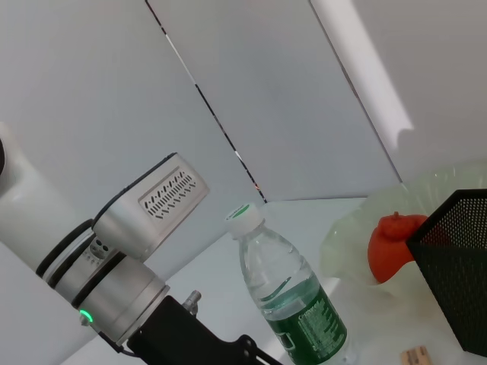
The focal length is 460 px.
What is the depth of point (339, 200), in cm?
80.4
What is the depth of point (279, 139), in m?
0.856
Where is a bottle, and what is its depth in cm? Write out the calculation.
Pixel: (293, 303)
Opposite edges: (257, 306), (314, 273)
Apparent size = √((314 - 257)² + (306 - 273)²) = 66 px
Physical size ≈ 5.9 cm
Depth = focal length · physical size / apparent size = 460 · 5.9 / 66 = 41.1 cm
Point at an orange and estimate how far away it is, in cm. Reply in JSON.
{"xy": [395, 243], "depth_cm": 47.4}
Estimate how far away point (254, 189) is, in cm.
102.8
